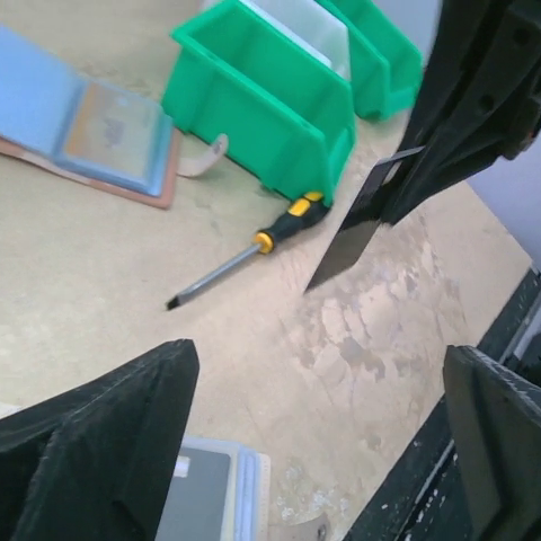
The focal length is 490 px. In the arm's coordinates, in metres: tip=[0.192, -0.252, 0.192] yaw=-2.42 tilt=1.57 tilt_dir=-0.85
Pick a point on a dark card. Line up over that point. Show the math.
Dark card: at (362, 218)
Where the gripper would land: (155, 505)
Offset right in the image ≈ 0.041 m
Offset up in the image ≈ 0.120 m
Image right, in the arm's axes = (cos(yaw), sin(yaw)) = (cos(-2.42), sin(-2.42)) = (-0.751, -0.661)
Image up, in the arm's axes = (-sin(yaw), cos(yaw)) = (0.661, -0.751)
Move = offset right × image right + offset up × image up = 0.041 × (-0.751, -0.661) + 0.120 × (0.661, -0.751) = (0.049, -0.117) m
New position = tip + move = (0.192, -0.252) + (0.049, -0.117) = (0.241, -0.369) m
Distance to move = √(0.049² + (-0.117)²) = 0.127 m
Already lined up (within 0.02 m)? 0.127 ≥ 0.02, so no
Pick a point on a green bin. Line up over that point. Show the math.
Green bin: at (255, 95)
Where the gripper would land: (155, 505)
Offset right in the image ≈ -0.020 m, after correcting for the viewing angle (in raw pixels, the point is right of the landing spot)
Offset up in the image ≈ 0.284 m
Image right, in the arm's axes = (cos(yaw), sin(yaw)) = (cos(-2.42), sin(-2.42)) = (-0.751, -0.661)
Image up, in the arm's axes = (-sin(yaw), cos(yaw)) = (0.661, -0.751)
Move = offset right × image right + offset up × image up = -0.020 × (-0.751, -0.661) + 0.284 × (0.661, -0.751) = (0.203, -0.200) m
New position = tip + move = (0.192, -0.252) + (0.203, -0.200) = (0.395, -0.452) m
Distance to move = √(0.203² + (-0.200)²) = 0.285 m
Already lined up (within 0.02 m)? 0.285 ≥ 0.02, so no
